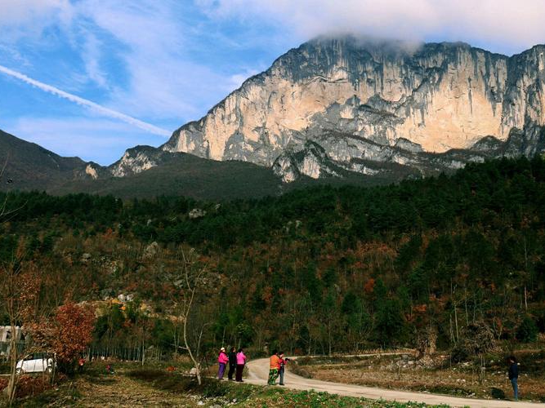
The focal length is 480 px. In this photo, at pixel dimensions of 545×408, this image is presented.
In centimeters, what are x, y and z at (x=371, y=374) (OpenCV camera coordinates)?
(827, 1432, 4034)

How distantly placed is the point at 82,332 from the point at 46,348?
10.5 feet

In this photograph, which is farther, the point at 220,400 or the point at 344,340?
the point at 344,340

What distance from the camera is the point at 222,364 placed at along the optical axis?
29.6 meters

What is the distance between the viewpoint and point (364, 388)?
1124 inches

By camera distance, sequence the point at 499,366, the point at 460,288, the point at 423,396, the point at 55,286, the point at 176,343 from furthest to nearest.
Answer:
1. the point at 460,288
2. the point at 176,343
3. the point at 55,286
4. the point at 499,366
5. the point at 423,396

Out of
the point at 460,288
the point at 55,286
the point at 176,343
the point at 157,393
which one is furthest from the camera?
the point at 460,288

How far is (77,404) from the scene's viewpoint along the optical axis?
25.3 metres

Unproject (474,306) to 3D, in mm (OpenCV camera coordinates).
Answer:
(25720, 13072, 61601)

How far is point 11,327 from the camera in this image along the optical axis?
80.6 ft

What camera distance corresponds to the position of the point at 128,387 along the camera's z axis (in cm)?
3404

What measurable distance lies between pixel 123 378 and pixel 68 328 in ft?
29.6

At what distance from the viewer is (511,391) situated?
2547 centimetres

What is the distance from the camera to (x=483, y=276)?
7876 centimetres

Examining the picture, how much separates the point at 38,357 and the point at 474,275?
2533 inches

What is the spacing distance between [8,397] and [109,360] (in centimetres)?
4626

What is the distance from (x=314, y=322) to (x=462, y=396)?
184 feet

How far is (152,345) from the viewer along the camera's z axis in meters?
76.6

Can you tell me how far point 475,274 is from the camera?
78.9 m

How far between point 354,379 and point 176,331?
142 feet

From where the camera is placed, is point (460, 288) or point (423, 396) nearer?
point (423, 396)

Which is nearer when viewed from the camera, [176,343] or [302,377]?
[302,377]

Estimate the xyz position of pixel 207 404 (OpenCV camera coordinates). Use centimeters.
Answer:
(-333, 1023, 2450)
